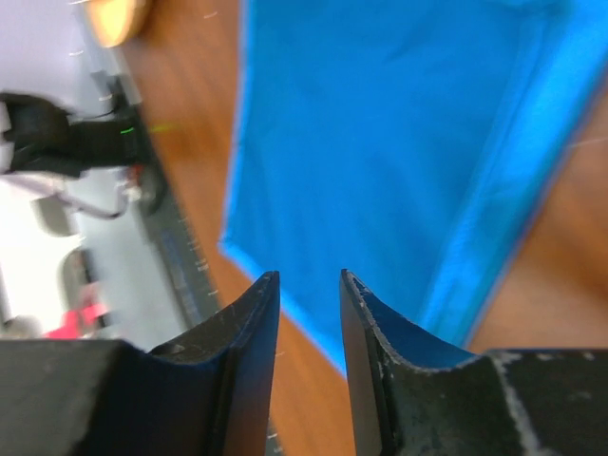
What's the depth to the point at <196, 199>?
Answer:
About 16.3 in from the camera.
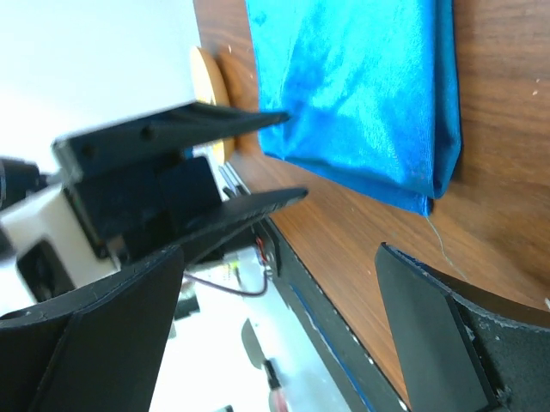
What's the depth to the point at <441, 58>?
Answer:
About 5.3 in from the camera.
